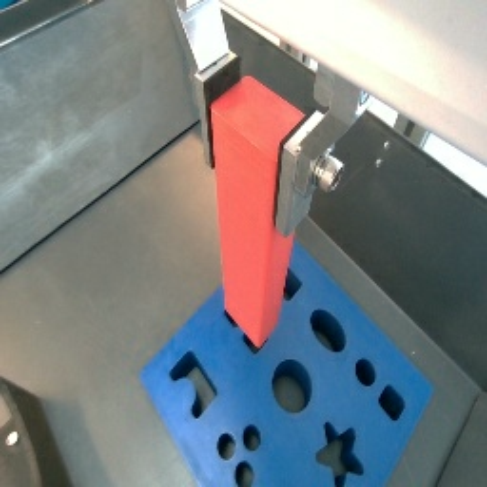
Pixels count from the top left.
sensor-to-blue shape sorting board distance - 31.4 centimetres
